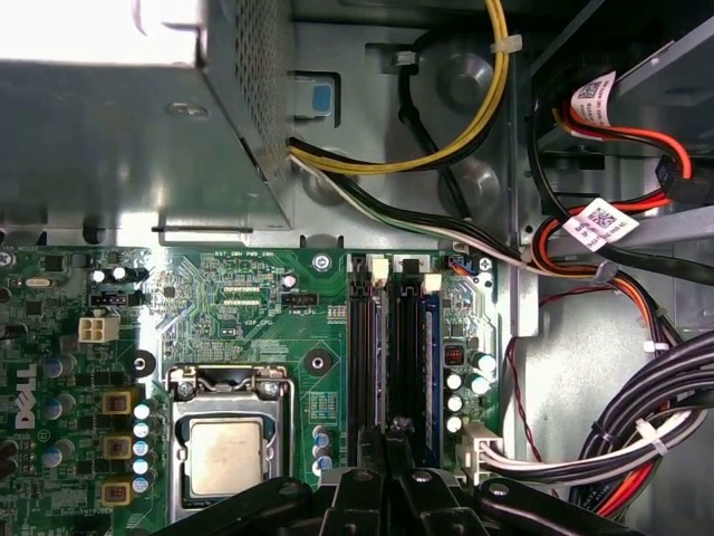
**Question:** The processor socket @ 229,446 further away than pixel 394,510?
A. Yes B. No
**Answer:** A.

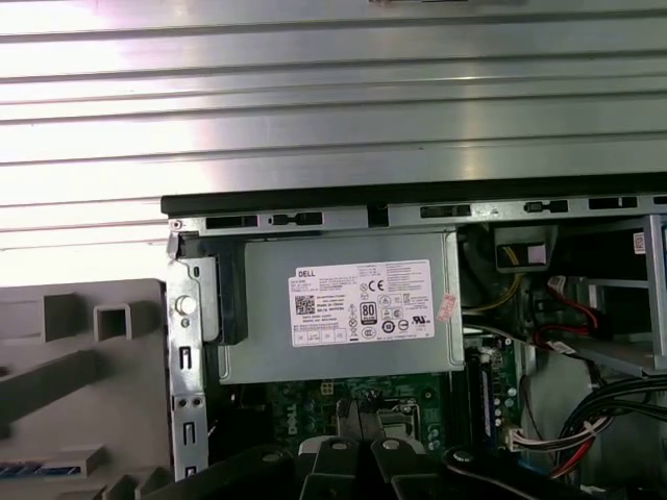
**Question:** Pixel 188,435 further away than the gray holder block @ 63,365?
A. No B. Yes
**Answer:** A.

